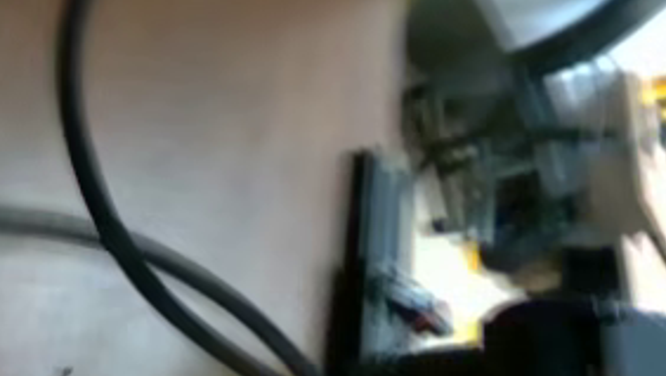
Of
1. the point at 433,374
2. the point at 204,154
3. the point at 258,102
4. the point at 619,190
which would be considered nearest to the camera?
the point at 204,154

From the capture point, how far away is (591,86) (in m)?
2.67

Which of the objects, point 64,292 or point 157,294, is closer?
point 64,292

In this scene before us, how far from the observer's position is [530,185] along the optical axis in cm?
275.6

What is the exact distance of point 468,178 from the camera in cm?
301.0

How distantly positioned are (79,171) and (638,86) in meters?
2.59

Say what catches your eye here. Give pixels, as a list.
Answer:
- cable [88, 166]

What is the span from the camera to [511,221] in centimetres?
290.4

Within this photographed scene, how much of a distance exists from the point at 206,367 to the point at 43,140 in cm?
14.5

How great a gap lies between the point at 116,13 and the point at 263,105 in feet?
0.43

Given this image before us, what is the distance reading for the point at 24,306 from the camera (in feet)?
1.01

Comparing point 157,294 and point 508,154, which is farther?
point 508,154

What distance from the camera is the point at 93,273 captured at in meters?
0.34

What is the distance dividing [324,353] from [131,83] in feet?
0.71

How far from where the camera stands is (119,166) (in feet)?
1.23

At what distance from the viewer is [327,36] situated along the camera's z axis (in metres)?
0.62

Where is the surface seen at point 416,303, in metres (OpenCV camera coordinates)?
(0.059, 0.083, 0.560)

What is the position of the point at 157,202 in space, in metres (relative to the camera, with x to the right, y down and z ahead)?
(-0.092, 0.007, 0.393)
